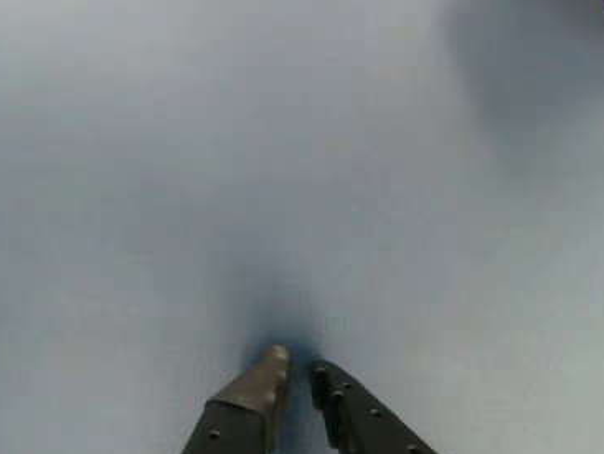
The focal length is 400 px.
### Next, the distance between the surface at (301, 266) and the surface at (89, 370). Answer in a sentence.
The straight-line distance between the surface at (301, 266) and the surface at (89, 370) is 2.8 inches.

### Camera-to-surface at (385, 124) range? Answer in a sentence.
In camera coordinates, the surface at (385, 124) has a depth of 4.9 inches.

### What's the camera depth reading for the surface at (429, 431)? Answer in a sentence.
The camera is separated from the surface at (429, 431) by 5.0 inches.

